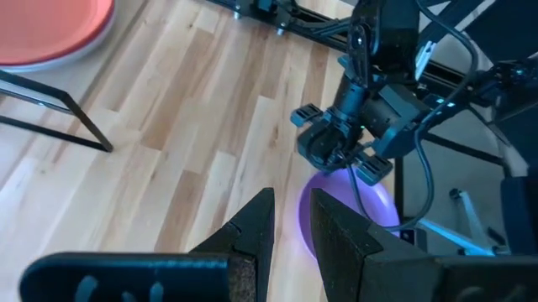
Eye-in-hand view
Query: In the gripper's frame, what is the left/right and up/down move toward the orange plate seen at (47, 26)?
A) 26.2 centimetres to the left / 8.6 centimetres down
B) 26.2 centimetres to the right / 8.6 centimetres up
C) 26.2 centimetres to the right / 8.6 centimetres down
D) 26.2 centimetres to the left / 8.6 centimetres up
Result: D
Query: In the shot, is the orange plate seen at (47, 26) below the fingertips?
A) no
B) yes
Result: A
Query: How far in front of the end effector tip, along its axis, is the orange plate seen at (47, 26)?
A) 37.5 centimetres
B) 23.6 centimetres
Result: B
